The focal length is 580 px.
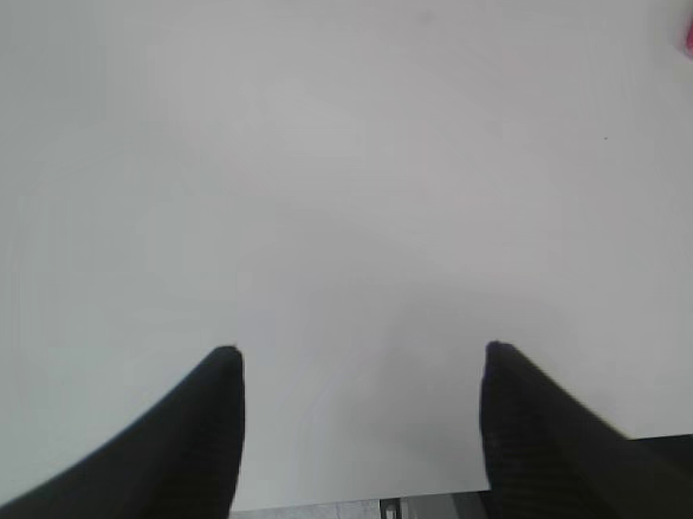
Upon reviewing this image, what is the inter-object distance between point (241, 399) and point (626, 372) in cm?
30.8

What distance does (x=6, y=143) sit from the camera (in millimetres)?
348

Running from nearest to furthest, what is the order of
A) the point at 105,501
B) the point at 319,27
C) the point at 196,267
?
the point at 105,501 → the point at 319,27 → the point at 196,267

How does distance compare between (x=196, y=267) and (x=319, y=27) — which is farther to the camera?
(x=196, y=267)

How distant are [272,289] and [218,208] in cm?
5.9

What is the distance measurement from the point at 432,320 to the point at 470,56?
0.518 feet

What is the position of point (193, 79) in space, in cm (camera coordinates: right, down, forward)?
(-9.0, -10.5, 33.9)

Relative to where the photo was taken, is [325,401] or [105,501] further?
[325,401]

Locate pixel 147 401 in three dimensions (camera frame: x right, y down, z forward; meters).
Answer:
(-0.124, 0.088, 0.370)

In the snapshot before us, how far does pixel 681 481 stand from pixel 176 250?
31.8cm

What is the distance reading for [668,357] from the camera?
0.354m

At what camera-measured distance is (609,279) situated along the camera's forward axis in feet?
1.143

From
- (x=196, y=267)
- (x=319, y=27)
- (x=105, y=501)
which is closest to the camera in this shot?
(x=105, y=501)

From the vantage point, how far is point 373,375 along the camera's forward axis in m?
0.362

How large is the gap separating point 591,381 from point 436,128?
0.590ft

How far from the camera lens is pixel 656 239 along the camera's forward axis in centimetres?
34.4

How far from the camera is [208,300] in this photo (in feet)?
1.177

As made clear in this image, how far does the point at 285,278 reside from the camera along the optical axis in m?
0.355

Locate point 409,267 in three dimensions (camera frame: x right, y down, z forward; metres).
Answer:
(0.038, 0.005, 0.351)

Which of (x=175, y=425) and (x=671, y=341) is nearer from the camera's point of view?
(x=175, y=425)

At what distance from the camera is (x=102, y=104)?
34.3 cm

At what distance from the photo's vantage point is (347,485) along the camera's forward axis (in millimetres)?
375

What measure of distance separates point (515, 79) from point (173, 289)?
0.238m
